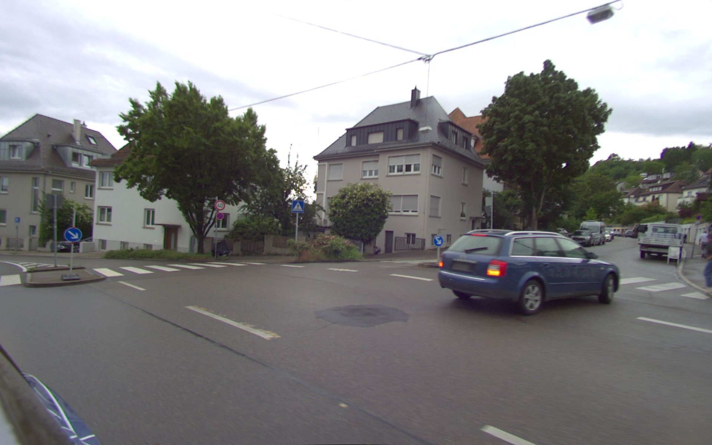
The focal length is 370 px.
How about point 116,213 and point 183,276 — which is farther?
point 116,213

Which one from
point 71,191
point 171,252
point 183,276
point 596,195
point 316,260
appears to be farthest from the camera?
point 596,195

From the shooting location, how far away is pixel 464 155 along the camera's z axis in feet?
102

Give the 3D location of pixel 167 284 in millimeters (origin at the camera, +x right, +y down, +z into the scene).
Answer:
(-5043, 1698, 10164)

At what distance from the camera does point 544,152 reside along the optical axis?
92.0 ft

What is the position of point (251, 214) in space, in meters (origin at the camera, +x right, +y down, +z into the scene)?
(-7.83, -0.50, 29.43)

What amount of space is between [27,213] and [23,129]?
9.48 meters

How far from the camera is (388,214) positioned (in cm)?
2519

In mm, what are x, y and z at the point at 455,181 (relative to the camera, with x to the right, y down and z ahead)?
(8692, -3247, 30703)

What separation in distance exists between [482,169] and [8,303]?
34708 millimetres

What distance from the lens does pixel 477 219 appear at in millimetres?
34318

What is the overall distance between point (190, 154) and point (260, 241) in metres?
8.51

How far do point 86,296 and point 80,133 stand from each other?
4226 centimetres

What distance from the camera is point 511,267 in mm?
6118

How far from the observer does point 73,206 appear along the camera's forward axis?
3356 centimetres

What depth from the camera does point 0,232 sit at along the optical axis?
35.4 metres

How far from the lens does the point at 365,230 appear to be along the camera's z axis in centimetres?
2480

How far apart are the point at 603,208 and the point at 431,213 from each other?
56067 mm

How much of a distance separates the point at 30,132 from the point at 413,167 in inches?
1517

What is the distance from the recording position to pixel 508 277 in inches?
246

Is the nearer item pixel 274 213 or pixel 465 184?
pixel 274 213

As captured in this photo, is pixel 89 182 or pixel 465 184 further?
pixel 89 182

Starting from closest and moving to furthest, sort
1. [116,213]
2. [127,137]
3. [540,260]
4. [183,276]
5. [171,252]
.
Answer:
[540,260]
[183,276]
[127,137]
[171,252]
[116,213]
